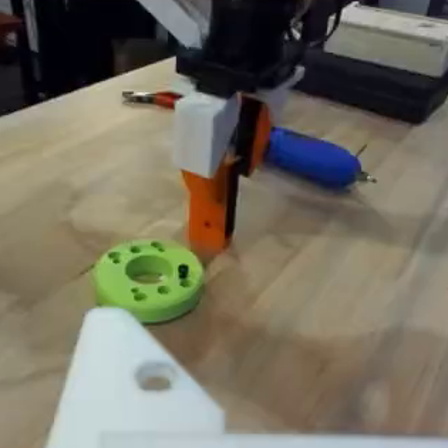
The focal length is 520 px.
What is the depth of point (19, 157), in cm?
60.6
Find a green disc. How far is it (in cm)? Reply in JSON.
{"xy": [147, 269], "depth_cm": 43.9}
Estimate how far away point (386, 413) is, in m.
0.347
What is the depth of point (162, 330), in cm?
39.3
